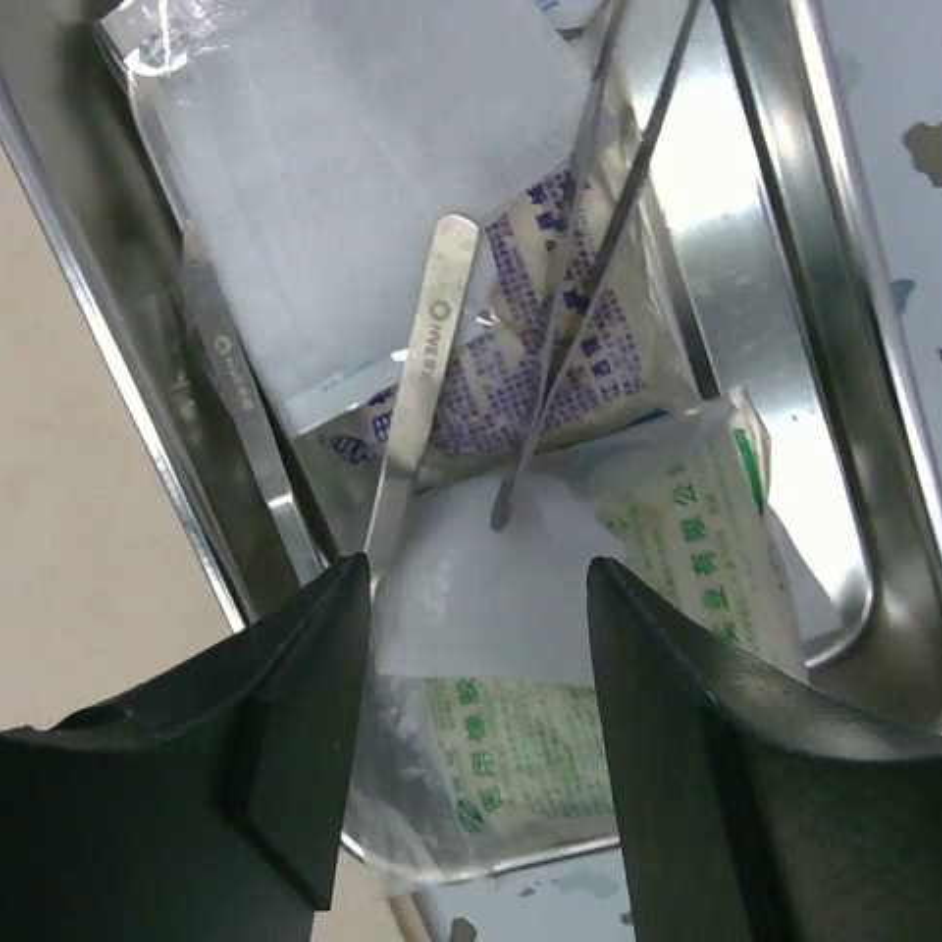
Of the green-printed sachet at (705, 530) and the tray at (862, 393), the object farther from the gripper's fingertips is the tray.
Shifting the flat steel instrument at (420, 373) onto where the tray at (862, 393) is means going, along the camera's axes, 4 inches to the right, 0 inches down and 0 inches back.
